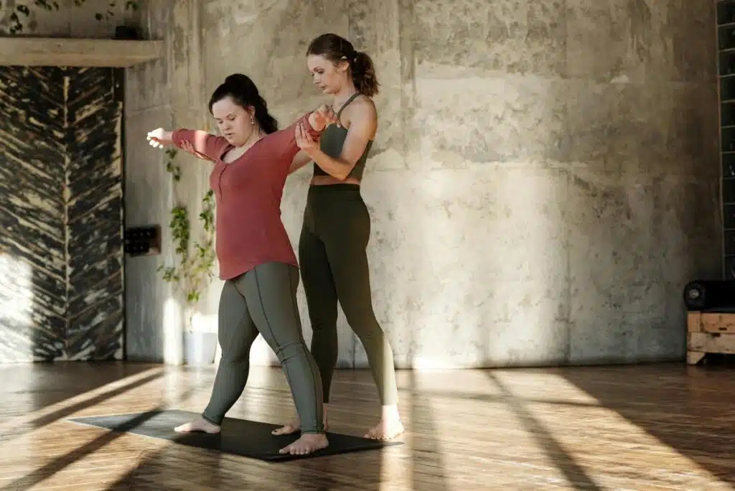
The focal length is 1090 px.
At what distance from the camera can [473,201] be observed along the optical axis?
7613 mm

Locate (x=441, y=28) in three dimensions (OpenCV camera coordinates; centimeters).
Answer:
(52, -152, 766)

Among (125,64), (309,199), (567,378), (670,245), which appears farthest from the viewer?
(125,64)

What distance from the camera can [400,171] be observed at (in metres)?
7.60

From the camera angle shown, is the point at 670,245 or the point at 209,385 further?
the point at 670,245

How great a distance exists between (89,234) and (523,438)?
248 inches

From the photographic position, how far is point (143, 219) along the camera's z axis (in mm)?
9344

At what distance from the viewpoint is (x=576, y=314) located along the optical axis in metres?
7.70

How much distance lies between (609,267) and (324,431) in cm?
440

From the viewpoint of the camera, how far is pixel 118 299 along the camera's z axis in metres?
9.55

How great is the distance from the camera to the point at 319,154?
12.1 ft

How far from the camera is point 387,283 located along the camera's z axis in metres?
7.59

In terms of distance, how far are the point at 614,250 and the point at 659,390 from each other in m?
2.10

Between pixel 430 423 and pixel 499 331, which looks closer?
pixel 430 423

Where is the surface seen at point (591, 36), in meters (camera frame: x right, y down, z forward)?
(1.60, -1.49, 7.79)

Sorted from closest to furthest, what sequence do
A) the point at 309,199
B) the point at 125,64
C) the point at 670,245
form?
the point at 309,199 → the point at 670,245 → the point at 125,64

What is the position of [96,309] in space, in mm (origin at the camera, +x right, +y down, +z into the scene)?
(-2358, 559, 9508)

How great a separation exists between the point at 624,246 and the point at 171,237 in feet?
11.9

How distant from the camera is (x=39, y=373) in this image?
8000mm

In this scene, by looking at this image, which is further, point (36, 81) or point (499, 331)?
point (36, 81)

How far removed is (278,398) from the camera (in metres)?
5.77

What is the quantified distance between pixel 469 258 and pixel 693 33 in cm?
243

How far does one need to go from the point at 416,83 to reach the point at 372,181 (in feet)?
2.47
